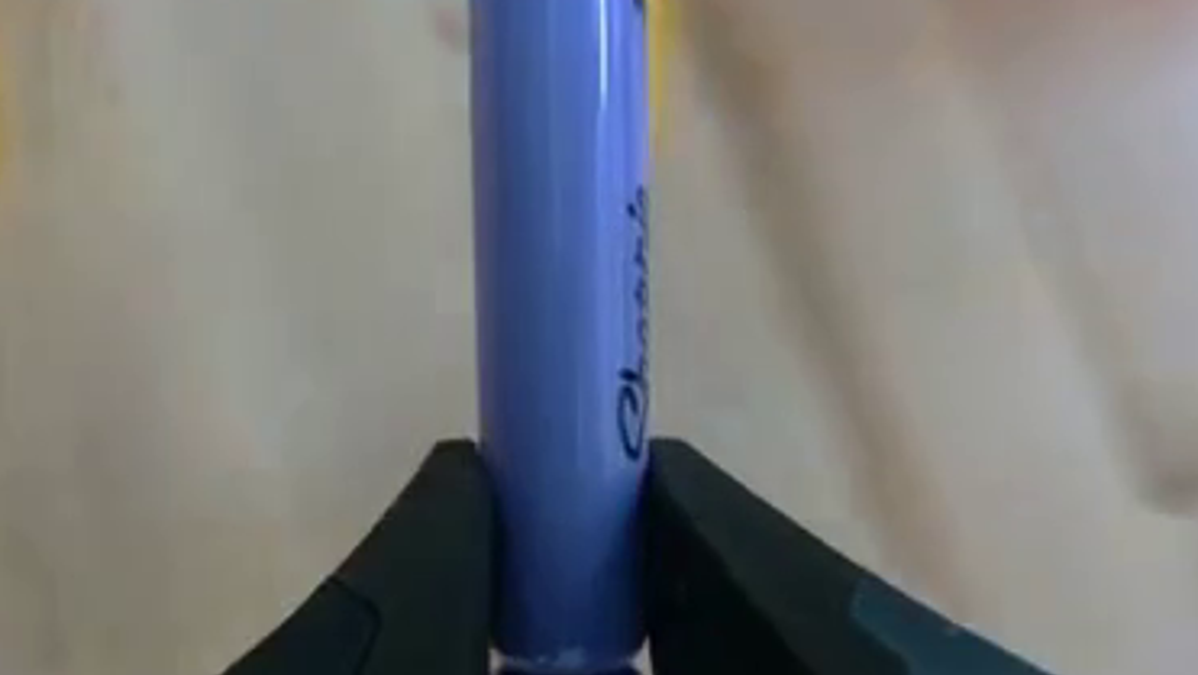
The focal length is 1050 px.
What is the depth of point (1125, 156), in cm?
17.5
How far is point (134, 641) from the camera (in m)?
0.16
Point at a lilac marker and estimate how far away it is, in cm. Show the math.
Pixel: (569, 363)
Edges: (477, 210), (648, 208)
Apparent size = √((648 - 477)² + (210 - 208)²) = 171 px
Actual size ≈ 1.6 cm
Distance from the camera = focal length × actual size / apparent size = 1050 × 1.6 / 171 = 9.8 cm
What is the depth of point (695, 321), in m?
0.17
